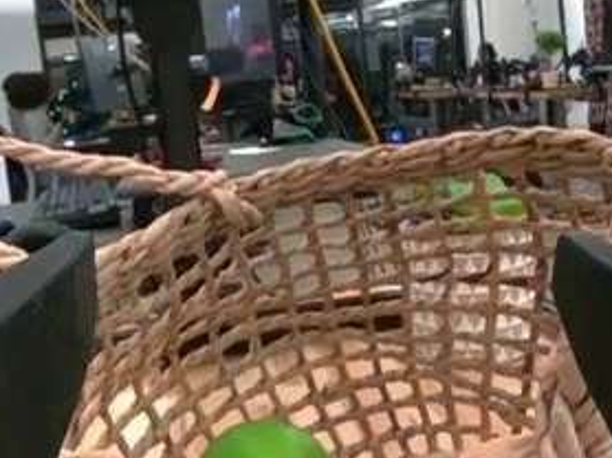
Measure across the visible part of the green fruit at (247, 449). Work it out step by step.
Physical size ≈ 6.2 cm
Opposite edges: (203, 453), (317, 443)
Size in pixels = √((317 − 203)² + (453 − 443)²) = 114 px
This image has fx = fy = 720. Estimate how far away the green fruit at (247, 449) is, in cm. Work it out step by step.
Depth = focal length × physical size / size in pixels = 720 × 6.2 / 114 = 39.2 cm
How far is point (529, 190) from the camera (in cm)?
33.7
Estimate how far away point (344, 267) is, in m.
0.397
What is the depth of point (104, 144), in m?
3.937
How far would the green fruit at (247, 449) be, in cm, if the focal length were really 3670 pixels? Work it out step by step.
Depth = focal length × physical size / size in pixels = 3670 × 6.2 / 114 = 199.6 cm
